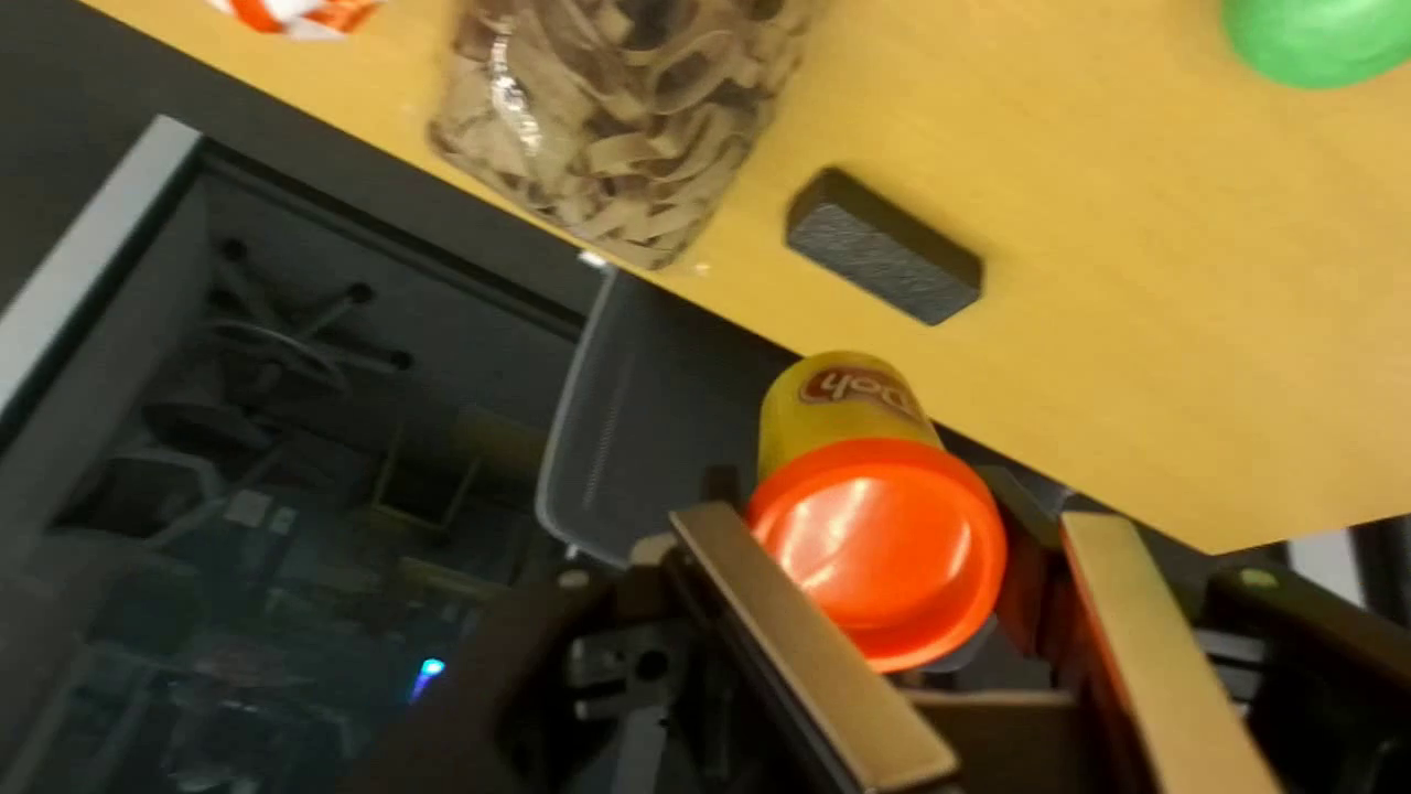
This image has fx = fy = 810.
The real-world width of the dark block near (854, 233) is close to 54 millimetres.
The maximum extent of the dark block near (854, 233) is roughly 130 millimetres.
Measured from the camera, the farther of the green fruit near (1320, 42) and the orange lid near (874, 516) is the green fruit.
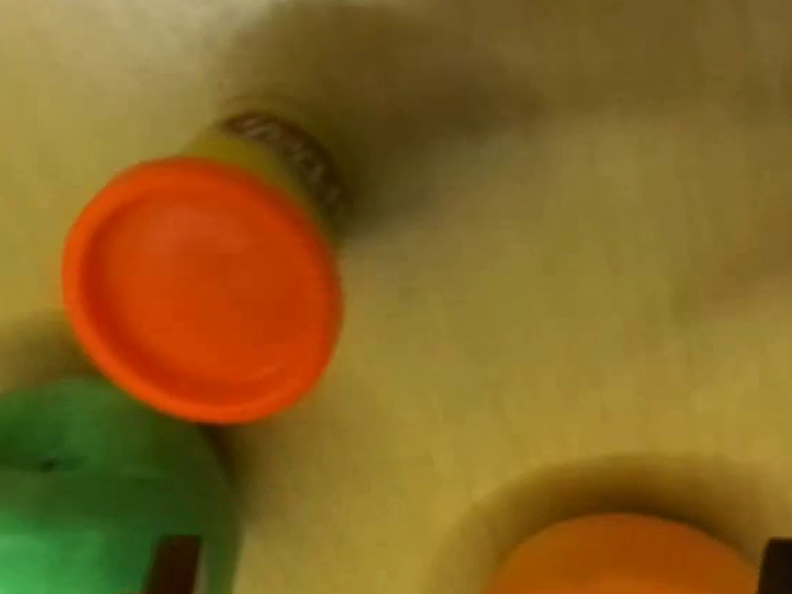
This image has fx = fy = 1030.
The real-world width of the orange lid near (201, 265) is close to 51 millimetres.
